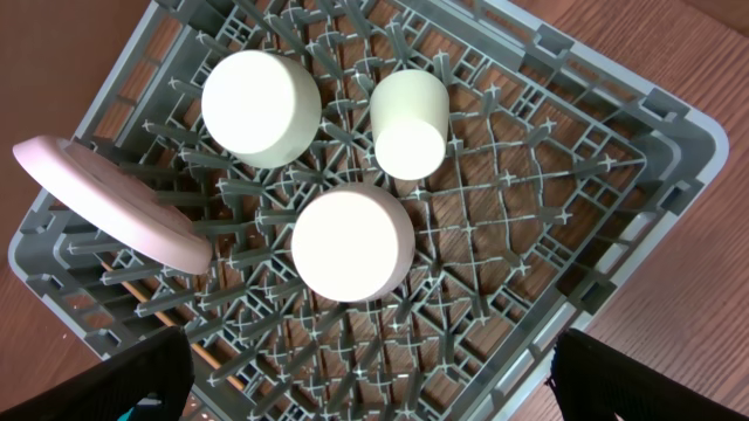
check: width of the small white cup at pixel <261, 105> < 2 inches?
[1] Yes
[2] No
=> 2
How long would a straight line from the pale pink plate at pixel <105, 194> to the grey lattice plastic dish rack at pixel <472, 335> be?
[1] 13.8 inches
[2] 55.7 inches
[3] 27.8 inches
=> 1
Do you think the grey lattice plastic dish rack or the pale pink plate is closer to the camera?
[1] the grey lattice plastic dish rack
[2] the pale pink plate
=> 2
